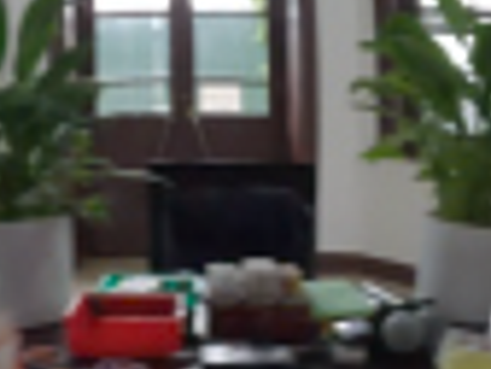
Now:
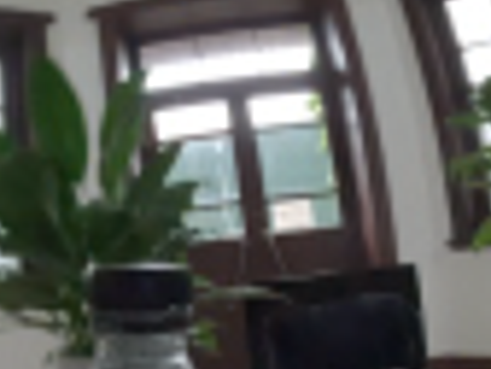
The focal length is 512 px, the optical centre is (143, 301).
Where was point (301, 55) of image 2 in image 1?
out of view
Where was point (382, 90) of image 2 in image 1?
out of view
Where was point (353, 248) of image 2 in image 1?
[277, 138]
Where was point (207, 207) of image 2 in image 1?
[137, 82]
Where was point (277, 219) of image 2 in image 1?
[205, 101]
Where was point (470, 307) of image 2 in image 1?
[387, 213]
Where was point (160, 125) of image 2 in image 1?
[99, 0]
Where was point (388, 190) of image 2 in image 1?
[319, 89]
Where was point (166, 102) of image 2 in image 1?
out of view
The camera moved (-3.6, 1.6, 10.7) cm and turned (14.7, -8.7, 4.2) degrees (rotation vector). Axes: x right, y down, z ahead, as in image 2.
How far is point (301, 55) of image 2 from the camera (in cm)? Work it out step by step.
In image 1: out of view, so can't triangulate
Depth by eye ~ 366.4 cm
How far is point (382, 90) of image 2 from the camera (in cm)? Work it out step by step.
In image 1: out of view, so can't triangulate
Depth by eye ~ 316.1 cm
